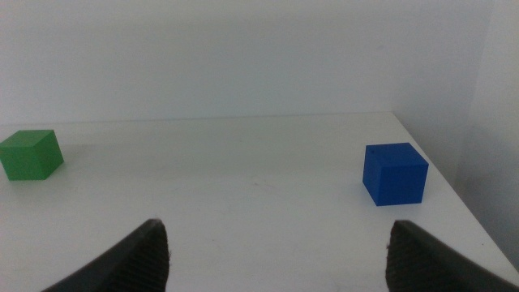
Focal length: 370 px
I need to know whether the blue cube is less than 500 millimeters from the hand's fingertips.
Yes.

